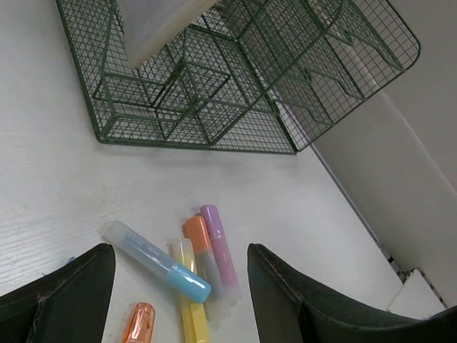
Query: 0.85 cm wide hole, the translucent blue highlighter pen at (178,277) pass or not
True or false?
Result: False.
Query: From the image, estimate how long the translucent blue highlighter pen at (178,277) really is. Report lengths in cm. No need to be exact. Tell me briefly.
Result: Best guess, 12 cm.
